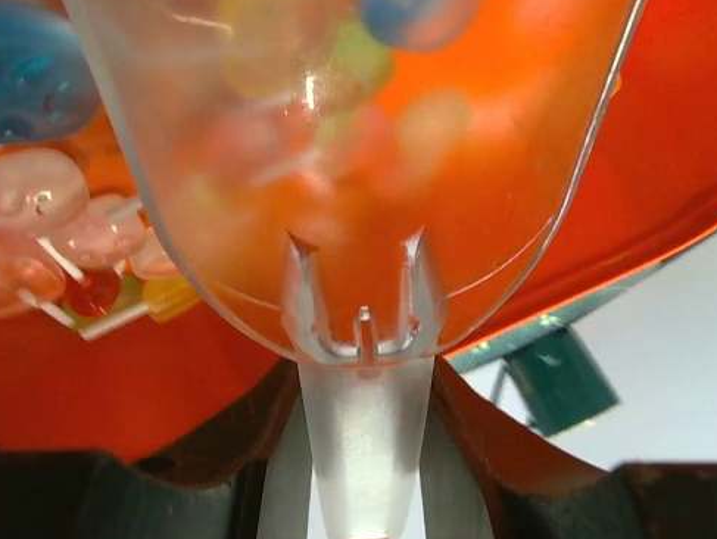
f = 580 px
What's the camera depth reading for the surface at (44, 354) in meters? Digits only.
0.156
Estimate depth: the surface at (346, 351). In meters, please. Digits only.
0.101
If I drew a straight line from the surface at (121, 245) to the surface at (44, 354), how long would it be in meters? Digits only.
0.042
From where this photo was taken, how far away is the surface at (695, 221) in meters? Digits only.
0.164
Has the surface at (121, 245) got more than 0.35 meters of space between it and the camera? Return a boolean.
false
